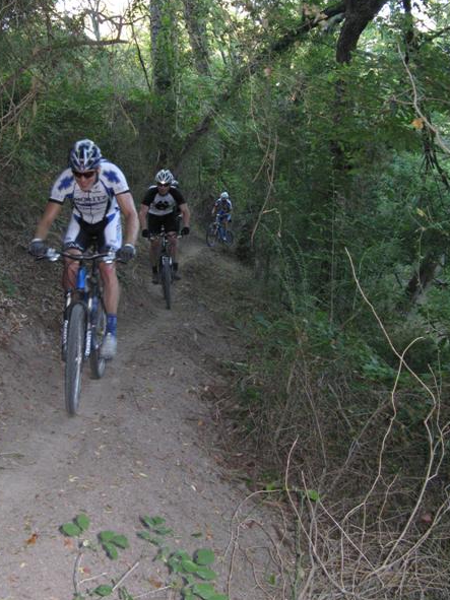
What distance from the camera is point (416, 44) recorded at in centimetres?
787

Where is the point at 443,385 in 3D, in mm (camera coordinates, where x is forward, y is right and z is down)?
(5482, 1909, 744)

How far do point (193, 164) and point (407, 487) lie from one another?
12156mm

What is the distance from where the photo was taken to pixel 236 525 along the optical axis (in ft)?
16.0

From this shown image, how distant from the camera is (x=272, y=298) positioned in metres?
11.9

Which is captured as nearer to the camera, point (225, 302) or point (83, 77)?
point (83, 77)

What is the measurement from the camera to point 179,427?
6.29 metres

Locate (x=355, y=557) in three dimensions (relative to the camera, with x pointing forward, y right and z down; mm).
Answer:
(4902, 1011, 2011)

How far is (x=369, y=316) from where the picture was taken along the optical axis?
8.82 m

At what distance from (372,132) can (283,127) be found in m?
2.82

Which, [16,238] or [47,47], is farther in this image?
[16,238]

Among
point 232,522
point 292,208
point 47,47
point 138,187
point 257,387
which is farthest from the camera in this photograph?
point 138,187

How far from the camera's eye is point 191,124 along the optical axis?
43.9 ft

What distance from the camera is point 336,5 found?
10506mm

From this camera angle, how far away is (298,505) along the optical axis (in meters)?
5.49

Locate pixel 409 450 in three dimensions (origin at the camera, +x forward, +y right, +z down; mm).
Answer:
(5608, 1650, 1342)

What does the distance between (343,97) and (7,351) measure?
5.37 m

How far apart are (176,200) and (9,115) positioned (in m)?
4.76

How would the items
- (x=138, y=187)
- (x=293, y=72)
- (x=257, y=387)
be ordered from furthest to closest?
1. (x=138, y=187)
2. (x=293, y=72)
3. (x=257, y=387)

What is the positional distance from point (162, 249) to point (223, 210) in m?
8.91

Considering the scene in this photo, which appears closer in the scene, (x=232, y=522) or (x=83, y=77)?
(x=232, y=522)

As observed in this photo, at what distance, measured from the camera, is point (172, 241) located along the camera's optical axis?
10.4 meters

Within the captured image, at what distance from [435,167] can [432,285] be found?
4061mm
